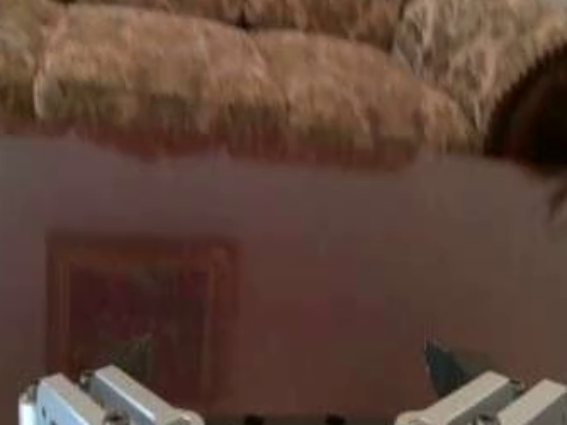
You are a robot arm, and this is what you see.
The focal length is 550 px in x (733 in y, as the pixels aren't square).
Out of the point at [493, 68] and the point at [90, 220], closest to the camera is the point at [90, 220].
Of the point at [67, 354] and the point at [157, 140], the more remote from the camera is the point at [157, 140].
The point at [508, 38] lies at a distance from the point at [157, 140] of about 100.6 centimeters.
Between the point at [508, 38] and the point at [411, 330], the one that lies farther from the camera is the point at [508, 38].
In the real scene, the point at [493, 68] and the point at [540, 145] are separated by 22.5 centimeters, point to point.
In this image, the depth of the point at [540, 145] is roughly 151.3 centimeters.
